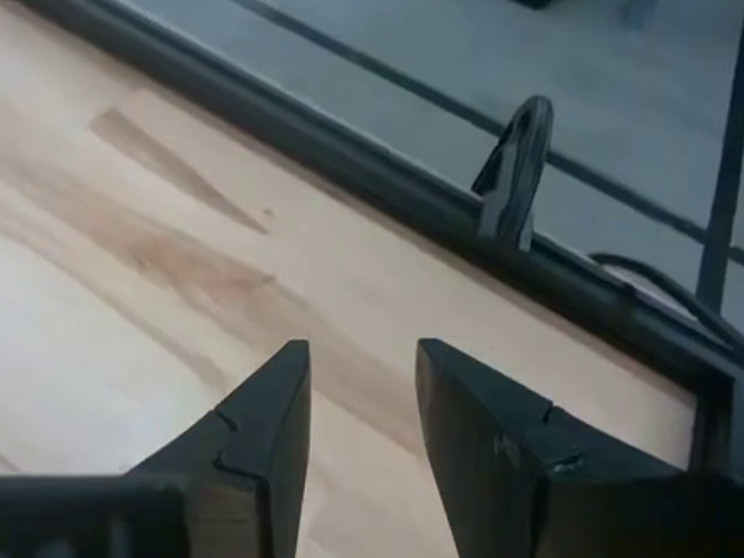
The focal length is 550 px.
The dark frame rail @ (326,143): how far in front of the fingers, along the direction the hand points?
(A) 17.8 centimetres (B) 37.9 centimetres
A
